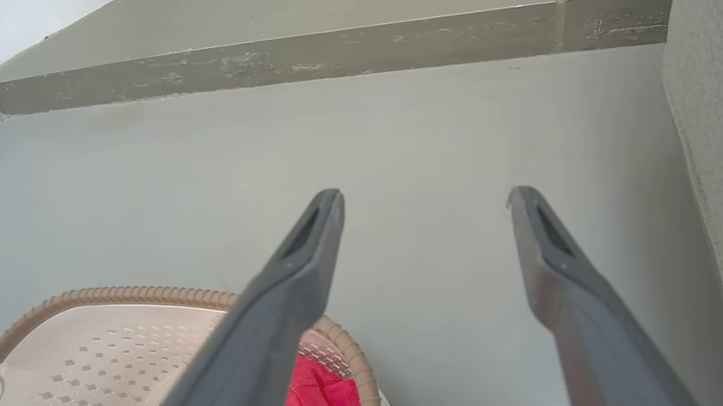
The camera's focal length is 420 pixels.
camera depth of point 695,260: 12.4 inches
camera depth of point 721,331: 11.3 inches
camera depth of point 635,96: 16.1 inches
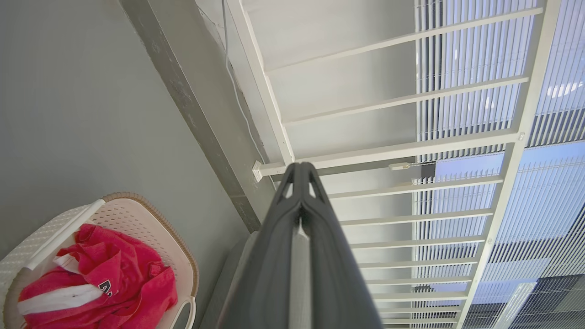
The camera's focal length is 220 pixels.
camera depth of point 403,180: 43.3 inches
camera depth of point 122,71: 20.9 inches
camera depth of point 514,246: 47.6 inches
